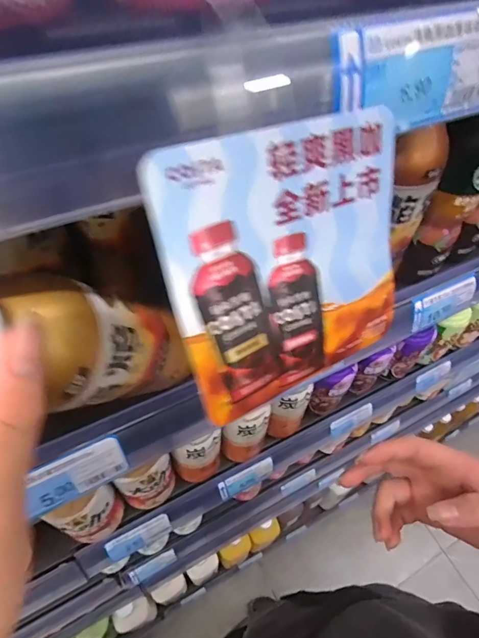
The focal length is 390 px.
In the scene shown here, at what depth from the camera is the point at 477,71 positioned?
0.16 meters

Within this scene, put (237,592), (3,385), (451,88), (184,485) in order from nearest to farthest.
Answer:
(3,385)
(451,88)
(184,485)
(237,592)

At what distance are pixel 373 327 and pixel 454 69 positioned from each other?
109mm

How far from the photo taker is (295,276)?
12.5cm

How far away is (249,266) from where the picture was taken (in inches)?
4.53

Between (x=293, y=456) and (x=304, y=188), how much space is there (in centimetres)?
73.4

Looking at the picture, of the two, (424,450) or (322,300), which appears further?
(424,450)

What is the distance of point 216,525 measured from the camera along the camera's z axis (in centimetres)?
100.9

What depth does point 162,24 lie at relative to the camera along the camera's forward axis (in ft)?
0.39

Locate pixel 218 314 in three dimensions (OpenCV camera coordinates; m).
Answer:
(-0.006, -0.001, 0.114)

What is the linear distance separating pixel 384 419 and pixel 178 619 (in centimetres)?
90.9

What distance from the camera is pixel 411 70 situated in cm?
14.8

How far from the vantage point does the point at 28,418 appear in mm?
128

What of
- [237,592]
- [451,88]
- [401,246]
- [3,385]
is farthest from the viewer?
[237,592]

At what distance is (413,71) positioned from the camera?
148mm

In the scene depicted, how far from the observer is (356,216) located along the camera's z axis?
0.13m

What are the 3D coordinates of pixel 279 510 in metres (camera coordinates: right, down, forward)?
(0.109, 0.518, 1.057)

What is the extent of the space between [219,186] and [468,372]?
3.278ft

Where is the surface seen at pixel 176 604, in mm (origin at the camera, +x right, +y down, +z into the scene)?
(-185, 842, 1152)

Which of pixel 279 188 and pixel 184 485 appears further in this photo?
pixel 184 485

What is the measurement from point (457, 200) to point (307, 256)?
9.20 inches

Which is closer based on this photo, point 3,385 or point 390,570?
point 3,385

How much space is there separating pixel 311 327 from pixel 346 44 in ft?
0.32
